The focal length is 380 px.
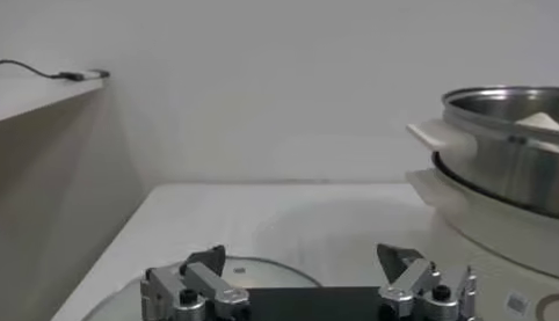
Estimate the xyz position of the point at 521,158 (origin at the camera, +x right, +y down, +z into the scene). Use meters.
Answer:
(0.204, -0.002, 0.318)

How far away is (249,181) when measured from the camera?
77.6 cm

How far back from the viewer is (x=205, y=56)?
0.695 m

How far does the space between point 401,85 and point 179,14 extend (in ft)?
1.385

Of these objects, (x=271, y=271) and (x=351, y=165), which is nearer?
(x=271, y=271)

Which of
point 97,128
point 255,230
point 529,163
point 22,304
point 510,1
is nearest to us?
point 529,163

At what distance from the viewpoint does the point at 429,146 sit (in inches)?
14.72

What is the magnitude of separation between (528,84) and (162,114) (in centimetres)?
69.0

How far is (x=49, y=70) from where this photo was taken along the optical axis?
70.8cm

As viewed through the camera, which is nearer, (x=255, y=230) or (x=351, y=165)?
(x=255, y=230)

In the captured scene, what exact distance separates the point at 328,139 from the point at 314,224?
0.198 meters

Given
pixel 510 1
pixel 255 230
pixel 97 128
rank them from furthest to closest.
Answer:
pixel 97 128 → pixel 510 1 → pixel 255 230

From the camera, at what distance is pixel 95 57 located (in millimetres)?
698

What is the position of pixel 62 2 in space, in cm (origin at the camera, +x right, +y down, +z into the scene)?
(-38.2, -27.7, 66.8)

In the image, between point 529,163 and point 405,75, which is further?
point 405,75

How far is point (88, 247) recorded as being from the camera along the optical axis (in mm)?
828

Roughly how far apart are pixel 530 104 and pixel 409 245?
9.91 inches

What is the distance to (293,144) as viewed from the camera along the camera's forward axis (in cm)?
74.8

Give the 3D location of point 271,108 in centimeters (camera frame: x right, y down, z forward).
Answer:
(-1.4, -9.9, 72.5)

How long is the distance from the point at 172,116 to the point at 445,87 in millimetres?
520

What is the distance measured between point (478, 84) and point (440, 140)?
1.356 ft

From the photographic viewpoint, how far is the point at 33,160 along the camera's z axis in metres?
0.765

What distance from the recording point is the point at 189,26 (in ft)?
2.221
